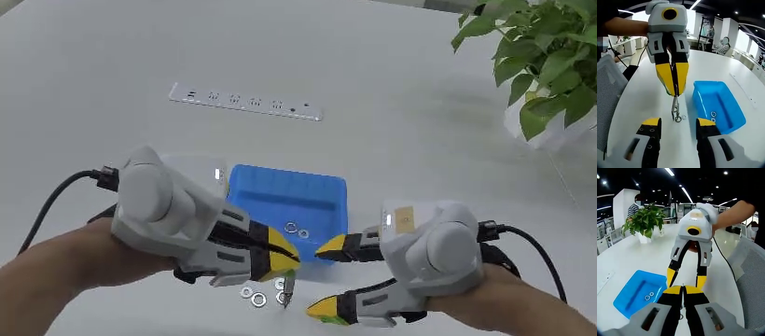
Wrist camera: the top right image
The image puts pixel 654,129 at a depth of 7cm.
Straight-line distance, the washer seen at 678,119 to pixel 654,129: 11cm.
The camera depth at the washer seen at 678,119 is 18cm.
Checking pixel 667,148 against pixel 619,81, the farther from the camera turns out to be pixel 619,81.
Pixel 698,44 and pixel 678,86 sit about 202cm from each other.
Of pixel 678,86 and pixel 698,44, the one nearer the lens is pixel 678,86.
For pixel 728,70 versus pixel 690,86, the deeper object is pixel 728,70.
